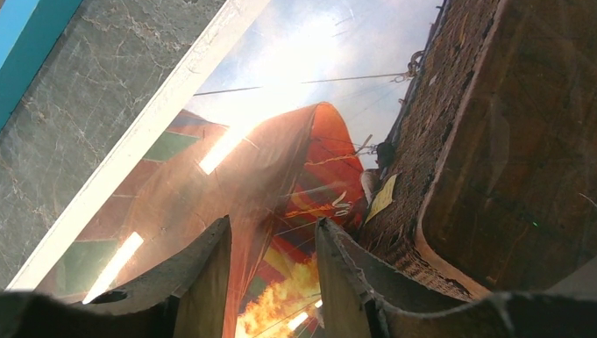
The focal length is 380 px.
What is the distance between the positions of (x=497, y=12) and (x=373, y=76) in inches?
1.70

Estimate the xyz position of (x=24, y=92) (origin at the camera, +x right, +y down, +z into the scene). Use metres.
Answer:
(-0.164, -0.046, 0.218)

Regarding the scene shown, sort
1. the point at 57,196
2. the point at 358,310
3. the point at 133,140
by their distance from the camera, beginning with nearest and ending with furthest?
the point at 358,310, the point at 133,140, the point at 57,196

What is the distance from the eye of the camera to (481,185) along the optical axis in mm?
133

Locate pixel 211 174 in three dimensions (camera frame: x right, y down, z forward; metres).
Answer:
(-0.040, 0.002, 0.171)

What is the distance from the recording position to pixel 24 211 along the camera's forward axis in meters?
0.23

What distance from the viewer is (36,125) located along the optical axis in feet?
0.71

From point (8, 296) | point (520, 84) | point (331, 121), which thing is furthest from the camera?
point (331, 121)

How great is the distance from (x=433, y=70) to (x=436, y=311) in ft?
0.31

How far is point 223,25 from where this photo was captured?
0.17 meters

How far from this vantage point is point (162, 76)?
182mm

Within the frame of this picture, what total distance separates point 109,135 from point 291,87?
10.8 centimetres

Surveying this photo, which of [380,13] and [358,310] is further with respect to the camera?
[380,13]

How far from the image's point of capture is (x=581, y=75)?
121mm

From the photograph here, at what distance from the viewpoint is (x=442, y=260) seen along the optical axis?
0.14 m

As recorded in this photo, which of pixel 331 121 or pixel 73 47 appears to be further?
pixel 73 47

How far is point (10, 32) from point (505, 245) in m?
0.25

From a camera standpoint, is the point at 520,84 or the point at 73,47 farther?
the point at 73,47

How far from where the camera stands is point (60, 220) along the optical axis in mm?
211

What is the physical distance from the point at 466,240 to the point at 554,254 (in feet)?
0.09

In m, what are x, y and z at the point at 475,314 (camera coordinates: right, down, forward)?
(0.017, 0.014, 0.036)

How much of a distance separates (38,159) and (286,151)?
0.16m

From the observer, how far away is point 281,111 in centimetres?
15.7
